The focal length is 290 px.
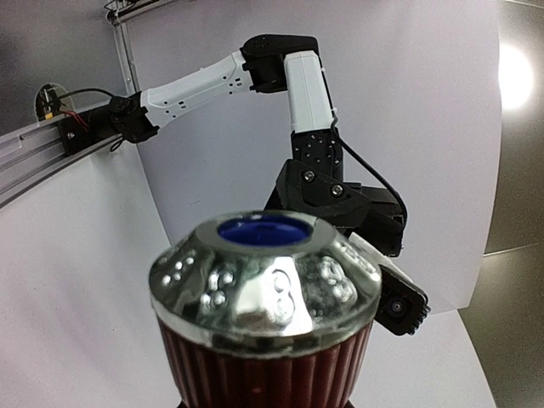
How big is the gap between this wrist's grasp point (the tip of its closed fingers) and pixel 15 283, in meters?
0.439

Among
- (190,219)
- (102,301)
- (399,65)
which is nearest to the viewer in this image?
(102,301)

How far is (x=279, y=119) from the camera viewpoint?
0.665 m

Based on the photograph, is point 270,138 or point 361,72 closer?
point 361,72

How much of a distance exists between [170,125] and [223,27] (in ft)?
0.898

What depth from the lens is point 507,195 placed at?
1.018 meters

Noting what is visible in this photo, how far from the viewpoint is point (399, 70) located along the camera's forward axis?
579 millimetres

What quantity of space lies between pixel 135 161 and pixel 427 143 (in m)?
0.738

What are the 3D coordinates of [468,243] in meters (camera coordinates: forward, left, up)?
(0.756, -0.630, -0.120)

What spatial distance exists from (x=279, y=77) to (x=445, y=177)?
0.528 metres

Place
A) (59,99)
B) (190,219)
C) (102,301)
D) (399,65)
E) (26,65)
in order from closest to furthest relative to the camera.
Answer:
(26,65)
(59,99)
(102,301)
(399,65)
(190,219)

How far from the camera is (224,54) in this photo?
1.998ft

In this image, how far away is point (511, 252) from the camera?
42.98 inches

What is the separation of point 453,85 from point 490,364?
891 millimetres

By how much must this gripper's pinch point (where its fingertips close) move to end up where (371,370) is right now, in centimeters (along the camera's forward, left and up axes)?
(67.4, -32.3, -45.9)

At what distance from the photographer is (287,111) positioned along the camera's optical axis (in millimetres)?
655

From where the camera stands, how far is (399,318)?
7.12 inches

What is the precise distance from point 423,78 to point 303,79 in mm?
395

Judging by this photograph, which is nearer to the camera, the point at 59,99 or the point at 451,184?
the point at 59,99

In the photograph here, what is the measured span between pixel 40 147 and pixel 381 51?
27.88 inches

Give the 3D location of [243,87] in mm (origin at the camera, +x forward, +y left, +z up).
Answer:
(461, 37, 196)

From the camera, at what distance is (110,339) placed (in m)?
0.500

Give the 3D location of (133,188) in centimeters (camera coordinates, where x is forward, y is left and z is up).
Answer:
(67.1, 32.7, 4.1)

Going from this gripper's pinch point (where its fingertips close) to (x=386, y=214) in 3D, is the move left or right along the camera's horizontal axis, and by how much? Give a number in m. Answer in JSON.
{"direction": "right", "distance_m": 0.115}

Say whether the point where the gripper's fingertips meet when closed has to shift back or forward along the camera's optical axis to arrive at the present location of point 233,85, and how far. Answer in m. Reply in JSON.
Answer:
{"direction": "forward", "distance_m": 0.363}

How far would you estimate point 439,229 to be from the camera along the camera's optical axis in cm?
74.7

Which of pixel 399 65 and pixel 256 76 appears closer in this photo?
pixel 256 76
